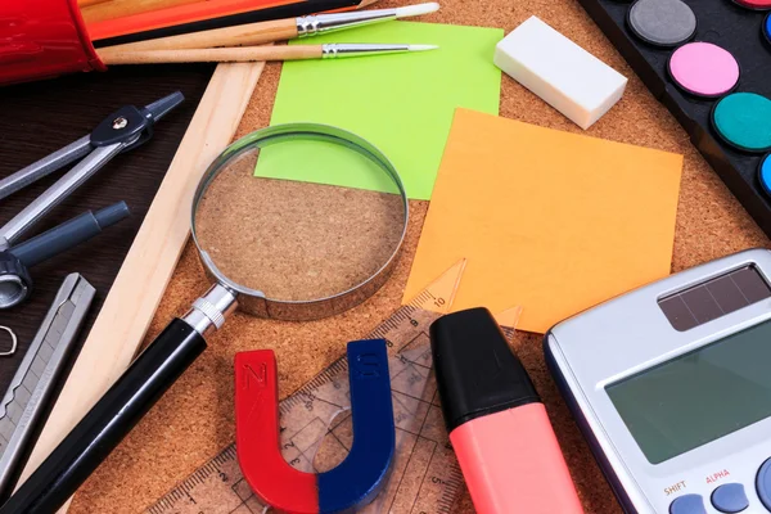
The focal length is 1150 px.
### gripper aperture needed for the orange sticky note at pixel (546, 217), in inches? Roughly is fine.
Close to 3 inches.

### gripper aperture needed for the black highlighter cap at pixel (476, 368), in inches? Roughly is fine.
Close to 1 inch.

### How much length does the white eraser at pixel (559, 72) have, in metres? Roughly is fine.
Probably 0.04 metres.

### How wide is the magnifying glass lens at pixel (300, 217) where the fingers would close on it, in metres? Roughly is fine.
Close to 0.06 metres.

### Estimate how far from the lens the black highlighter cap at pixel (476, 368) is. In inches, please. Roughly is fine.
The depth is 12 inches.

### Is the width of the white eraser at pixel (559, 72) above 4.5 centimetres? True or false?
false

